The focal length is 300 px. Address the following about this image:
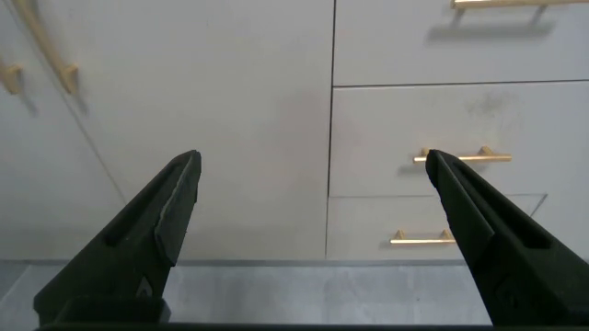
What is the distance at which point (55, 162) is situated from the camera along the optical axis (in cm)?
51.3

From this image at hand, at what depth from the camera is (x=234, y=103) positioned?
0.42m

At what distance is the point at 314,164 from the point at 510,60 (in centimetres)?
29.2

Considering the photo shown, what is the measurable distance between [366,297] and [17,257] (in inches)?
32.36

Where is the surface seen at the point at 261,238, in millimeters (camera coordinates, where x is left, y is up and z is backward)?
(67, -146, -622)

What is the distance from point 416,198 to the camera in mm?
536

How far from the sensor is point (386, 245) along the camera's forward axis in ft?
2.05

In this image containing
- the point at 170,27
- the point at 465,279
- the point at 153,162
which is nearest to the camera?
the point at 170,27

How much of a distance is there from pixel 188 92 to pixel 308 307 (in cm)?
53.3

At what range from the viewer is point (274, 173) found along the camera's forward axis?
0.50m

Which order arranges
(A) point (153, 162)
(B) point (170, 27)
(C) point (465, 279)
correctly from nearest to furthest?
1. (B) point (170, 27)
2. (A) point (153, 162)
3. (C) point (465, 279)

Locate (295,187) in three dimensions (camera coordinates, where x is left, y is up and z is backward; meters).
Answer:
(-0.002, -0.034, -0.520)

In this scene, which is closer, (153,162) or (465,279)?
(153,162)

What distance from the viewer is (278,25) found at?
350 millimetres

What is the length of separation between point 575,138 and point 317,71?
1.343 ft

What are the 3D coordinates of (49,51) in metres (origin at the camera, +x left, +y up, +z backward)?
(0.305, 0.145, -0.374)

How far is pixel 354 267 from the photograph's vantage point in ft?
2.43

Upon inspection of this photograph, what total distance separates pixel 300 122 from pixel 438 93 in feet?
0.62

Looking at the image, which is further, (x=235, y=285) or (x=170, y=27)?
(x=235, y=285)

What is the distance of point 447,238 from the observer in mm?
604

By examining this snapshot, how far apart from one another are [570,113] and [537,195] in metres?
0.17

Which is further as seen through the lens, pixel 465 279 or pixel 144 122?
pixel 465 279

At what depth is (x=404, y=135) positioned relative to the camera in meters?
0.45
